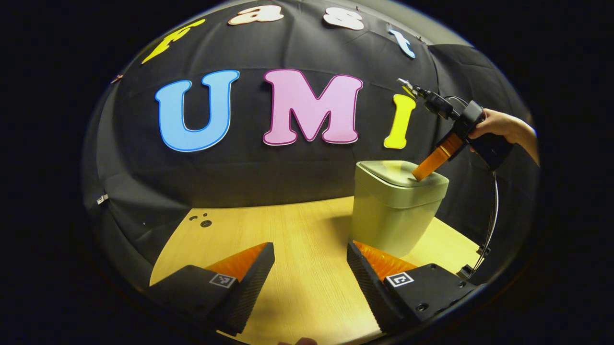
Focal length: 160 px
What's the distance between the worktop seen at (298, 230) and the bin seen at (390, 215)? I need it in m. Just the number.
0.307
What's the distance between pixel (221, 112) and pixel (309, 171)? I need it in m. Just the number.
0.328
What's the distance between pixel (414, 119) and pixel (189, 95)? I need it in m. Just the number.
0.763
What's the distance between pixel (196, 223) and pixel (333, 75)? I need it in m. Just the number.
0.702
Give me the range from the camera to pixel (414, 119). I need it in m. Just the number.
0.463
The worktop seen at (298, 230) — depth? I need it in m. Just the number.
0.457
